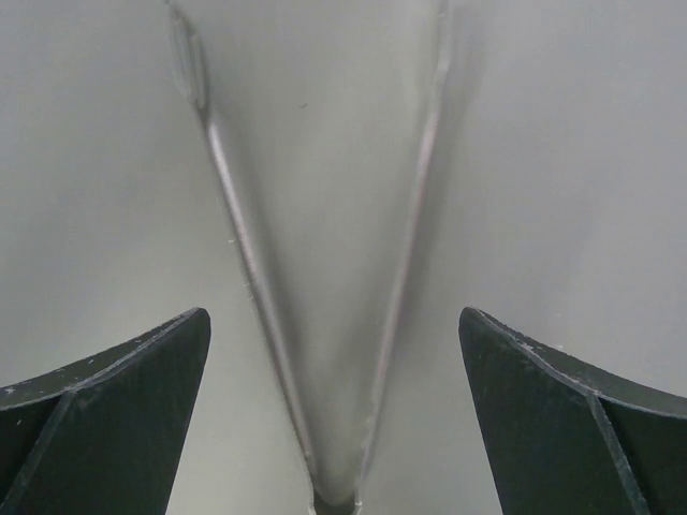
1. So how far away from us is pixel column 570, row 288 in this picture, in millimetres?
210 mm
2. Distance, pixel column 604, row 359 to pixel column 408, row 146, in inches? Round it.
6 in
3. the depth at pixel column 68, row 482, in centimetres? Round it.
7 cm
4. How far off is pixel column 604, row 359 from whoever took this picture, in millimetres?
206 mm
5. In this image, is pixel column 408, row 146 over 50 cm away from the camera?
no
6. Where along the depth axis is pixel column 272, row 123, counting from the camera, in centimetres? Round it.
23 cm
